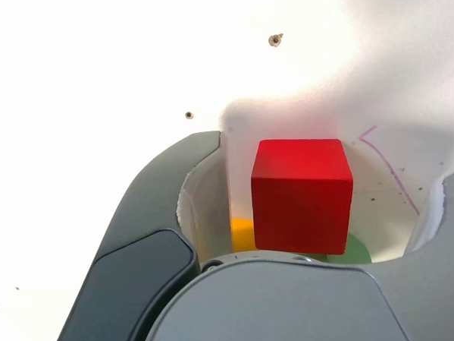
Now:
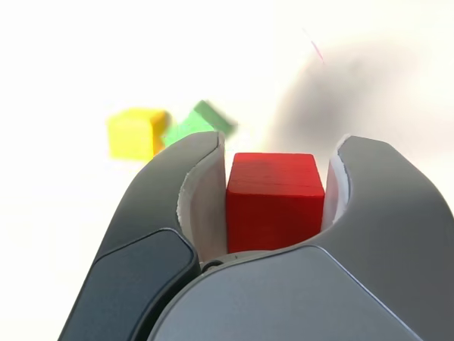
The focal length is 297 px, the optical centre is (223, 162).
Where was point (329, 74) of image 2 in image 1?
out of view
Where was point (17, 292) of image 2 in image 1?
out of view
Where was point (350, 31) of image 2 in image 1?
out of view
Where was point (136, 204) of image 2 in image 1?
on the gripper
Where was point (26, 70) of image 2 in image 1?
[58, 165]
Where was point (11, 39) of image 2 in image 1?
[36, 126]
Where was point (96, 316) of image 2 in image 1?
on the gripper
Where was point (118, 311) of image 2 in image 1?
on the gripper
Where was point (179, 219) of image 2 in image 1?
on the gripper
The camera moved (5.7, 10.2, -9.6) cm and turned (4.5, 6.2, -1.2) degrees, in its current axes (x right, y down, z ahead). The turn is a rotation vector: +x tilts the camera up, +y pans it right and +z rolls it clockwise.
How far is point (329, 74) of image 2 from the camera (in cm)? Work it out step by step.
Same point in image 1: out of view, so can't triangulate
Depth ≈ 24.6 cm
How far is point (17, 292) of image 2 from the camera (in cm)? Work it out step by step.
Same point in image 1: out of view, so can't triangulate
Depth ≈ 40.7 cm
